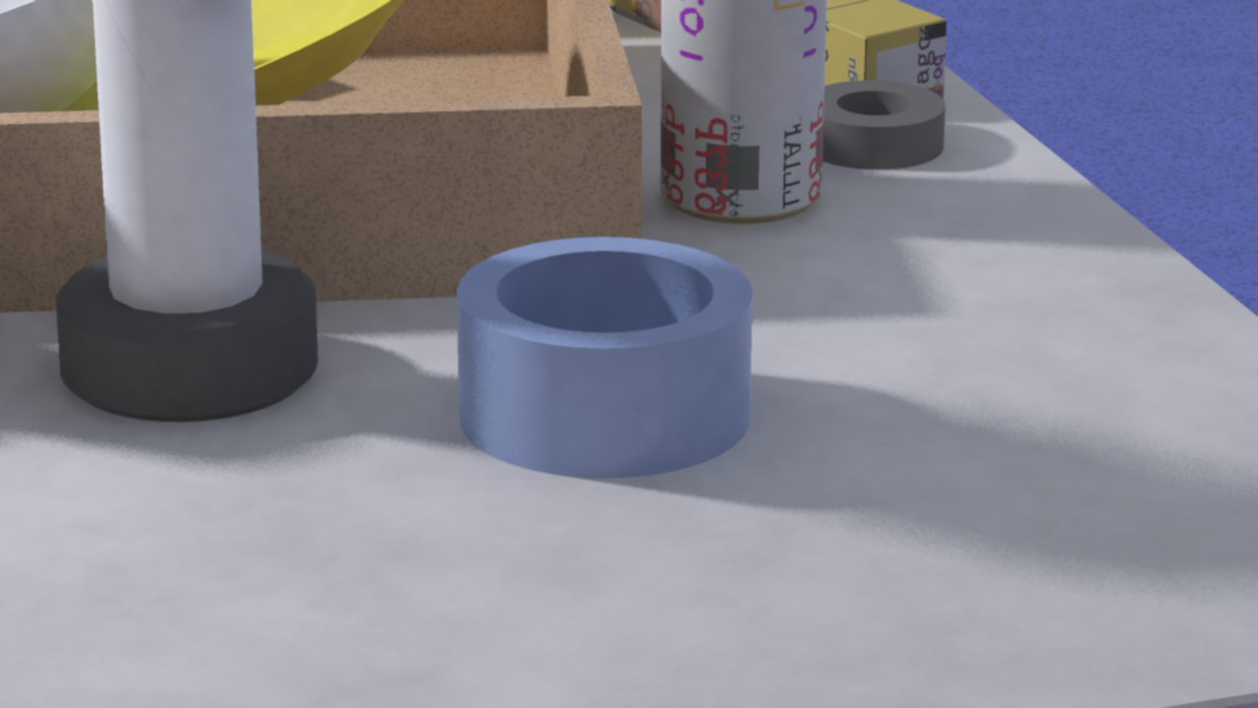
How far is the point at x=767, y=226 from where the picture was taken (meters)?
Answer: roughly 1.45 meters
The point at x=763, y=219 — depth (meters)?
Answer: roughly 1.45 meters
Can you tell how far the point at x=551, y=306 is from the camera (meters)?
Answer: roughly 1.30 meters
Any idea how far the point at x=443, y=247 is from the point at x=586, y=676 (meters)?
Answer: roughly 0.31 meters
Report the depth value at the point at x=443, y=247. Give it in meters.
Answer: roughly 1.37 meters
